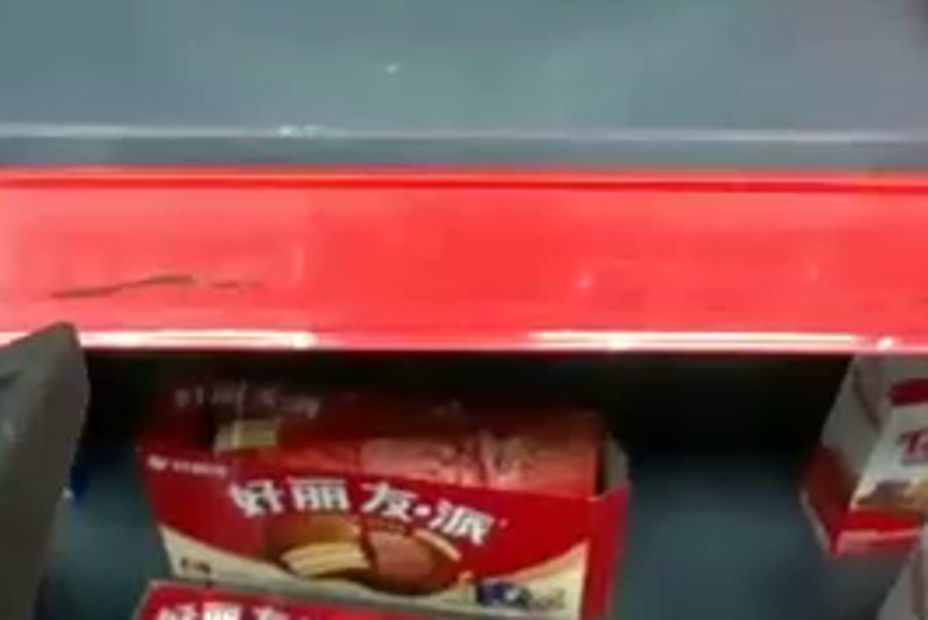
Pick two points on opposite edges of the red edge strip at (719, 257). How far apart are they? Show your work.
Real size: about 4.0 cm
Opposite edges: (719, 351), (720, 173)
Apparent size = sqrt((720 - 719)^2 + (351 - 173)^2) = 178 px
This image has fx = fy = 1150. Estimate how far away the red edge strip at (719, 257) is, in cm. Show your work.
Distance from the camera = focal length * real size / apparent size = 1150 * 4.0 / 178 = 25.8 cm
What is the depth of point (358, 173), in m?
0.25
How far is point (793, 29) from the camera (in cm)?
28.3
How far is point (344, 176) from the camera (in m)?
0.25
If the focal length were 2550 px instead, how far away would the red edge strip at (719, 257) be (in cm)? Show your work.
Distance from the camera = focal length * real size / apparent size = 2550 * 4.0 / 178 = 57.3 cm
